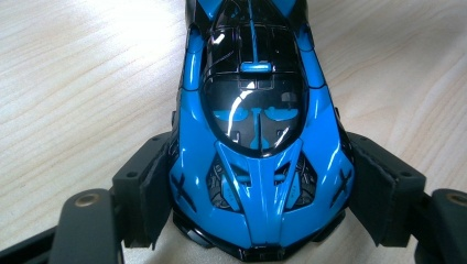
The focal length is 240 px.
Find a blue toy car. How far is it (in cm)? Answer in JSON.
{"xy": [261, 162], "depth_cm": 7.6}
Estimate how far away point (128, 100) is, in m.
0.129
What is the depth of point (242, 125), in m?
0.080
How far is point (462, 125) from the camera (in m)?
0.121
